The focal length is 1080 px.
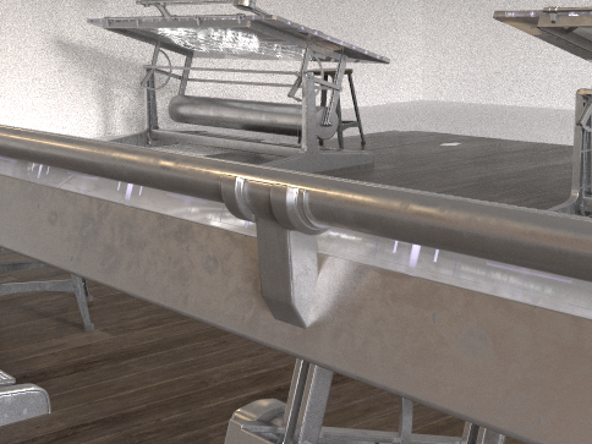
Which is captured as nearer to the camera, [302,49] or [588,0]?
[302,49]

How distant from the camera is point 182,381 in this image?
287 cm

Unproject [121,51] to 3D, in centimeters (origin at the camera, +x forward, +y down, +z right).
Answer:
(837, -133, -136)

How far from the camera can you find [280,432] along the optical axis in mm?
1056

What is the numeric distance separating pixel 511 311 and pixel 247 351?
2796 mm

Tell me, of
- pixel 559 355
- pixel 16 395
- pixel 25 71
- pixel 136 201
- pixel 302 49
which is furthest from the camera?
pixel 25 71

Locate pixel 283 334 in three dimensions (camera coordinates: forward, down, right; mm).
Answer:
(406, 42, -5)

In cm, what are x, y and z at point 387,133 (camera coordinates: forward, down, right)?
(799, -65, 66)

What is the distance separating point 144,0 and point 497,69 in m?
4.23

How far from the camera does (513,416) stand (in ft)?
1.06

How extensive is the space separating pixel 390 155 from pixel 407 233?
657cm

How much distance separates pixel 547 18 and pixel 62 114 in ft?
15.7

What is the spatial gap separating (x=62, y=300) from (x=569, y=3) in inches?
259

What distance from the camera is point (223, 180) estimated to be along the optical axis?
1.30 feet

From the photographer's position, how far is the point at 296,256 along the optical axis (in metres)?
0.39

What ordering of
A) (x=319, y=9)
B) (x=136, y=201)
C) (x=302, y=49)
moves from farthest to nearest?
(x=319, y=9) > (x=302, y=49) > (x=136, y=201)

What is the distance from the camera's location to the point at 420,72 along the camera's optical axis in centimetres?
1049

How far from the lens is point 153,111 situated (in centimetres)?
759

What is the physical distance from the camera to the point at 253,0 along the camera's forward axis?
5.74 meters

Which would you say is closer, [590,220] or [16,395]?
[590,220]

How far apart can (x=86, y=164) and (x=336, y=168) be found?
234 inches

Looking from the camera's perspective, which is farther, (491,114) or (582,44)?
(491,114)

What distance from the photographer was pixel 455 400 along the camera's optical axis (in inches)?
13.4
